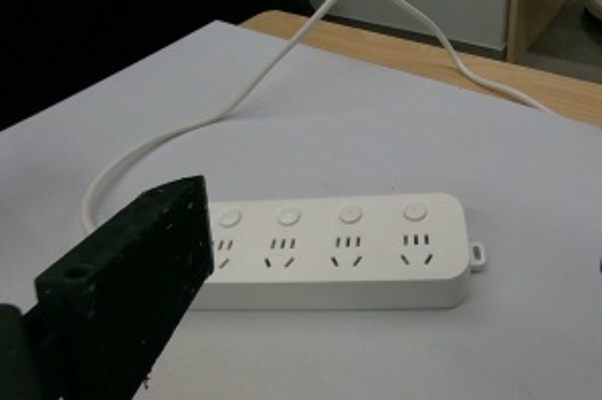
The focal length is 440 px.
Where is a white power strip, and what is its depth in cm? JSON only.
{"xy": [354, 253], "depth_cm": 26.7}
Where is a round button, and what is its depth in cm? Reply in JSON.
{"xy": [352, 213], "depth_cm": 29.0}
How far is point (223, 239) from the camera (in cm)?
28.9
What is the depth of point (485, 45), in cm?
165.0
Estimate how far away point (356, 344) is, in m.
0.25
